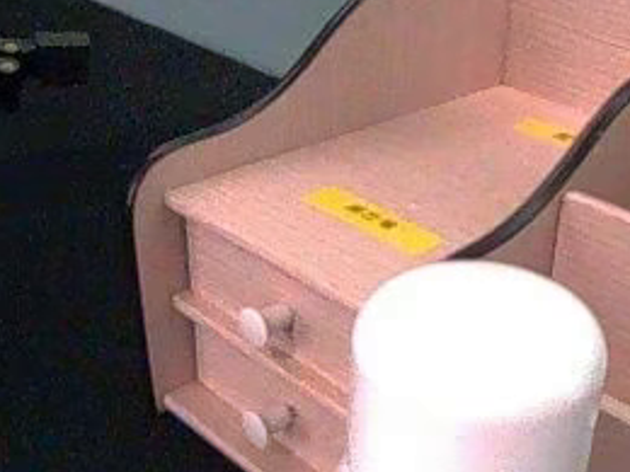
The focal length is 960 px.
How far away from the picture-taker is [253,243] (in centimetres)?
28.0

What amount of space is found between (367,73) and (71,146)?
10.24 inches

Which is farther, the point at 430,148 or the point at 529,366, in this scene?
the point at 430,148

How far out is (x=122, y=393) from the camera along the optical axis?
1.157 ft

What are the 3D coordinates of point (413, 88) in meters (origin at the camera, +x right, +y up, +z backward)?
(0.039, 0.057, -0.370)

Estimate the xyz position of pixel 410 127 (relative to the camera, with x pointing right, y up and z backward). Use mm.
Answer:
(37, 41, -361)

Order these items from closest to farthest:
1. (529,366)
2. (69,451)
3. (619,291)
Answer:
(529,366) < (619,291) < (69,451)

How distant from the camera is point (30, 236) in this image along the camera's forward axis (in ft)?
1.518

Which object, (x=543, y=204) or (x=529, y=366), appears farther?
(x=543, y=204)

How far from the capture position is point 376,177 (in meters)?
0.320

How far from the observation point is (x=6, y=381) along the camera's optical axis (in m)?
0.361

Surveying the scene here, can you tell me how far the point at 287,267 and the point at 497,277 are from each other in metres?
0.136

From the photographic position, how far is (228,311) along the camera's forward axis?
1.019 feet

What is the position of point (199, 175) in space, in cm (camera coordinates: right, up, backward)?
(-3.6, 1.9, -31.6)

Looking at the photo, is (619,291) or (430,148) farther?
(430,148)

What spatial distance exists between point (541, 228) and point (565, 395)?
0.146 m

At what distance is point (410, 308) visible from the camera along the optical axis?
133 millimetres

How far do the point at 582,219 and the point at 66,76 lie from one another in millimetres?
192

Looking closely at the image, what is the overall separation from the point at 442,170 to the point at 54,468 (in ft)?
0.533

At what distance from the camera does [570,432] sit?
0.121m

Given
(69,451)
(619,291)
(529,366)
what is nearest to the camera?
(529,366)

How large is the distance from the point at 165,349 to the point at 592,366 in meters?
0.227

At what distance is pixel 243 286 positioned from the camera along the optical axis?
30.0 cm
